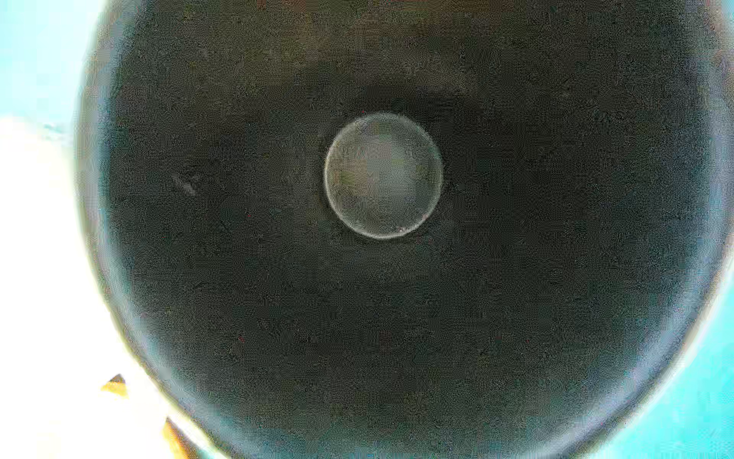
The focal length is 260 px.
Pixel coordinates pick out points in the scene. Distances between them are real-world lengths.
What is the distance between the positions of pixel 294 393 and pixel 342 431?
12 millimetres

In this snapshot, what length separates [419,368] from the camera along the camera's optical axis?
0.257ft

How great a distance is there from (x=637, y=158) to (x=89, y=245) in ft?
0.349

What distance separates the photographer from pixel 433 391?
69mm

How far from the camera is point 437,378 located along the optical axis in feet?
0.210

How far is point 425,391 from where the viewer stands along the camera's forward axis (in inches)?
2.75

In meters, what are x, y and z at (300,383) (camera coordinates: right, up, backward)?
(-0.015, -0.036, -0.057)

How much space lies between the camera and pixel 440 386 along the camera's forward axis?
62mm

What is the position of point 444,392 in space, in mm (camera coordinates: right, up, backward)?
(17, -39, -60)

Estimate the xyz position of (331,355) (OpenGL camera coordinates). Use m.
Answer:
(-0.010, -0.037, -0.070)

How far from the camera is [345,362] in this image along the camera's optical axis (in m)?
0.069

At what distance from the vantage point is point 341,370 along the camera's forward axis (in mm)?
66

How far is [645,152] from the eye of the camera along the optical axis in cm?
5.6

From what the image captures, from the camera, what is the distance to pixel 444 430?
5.9 centimetres
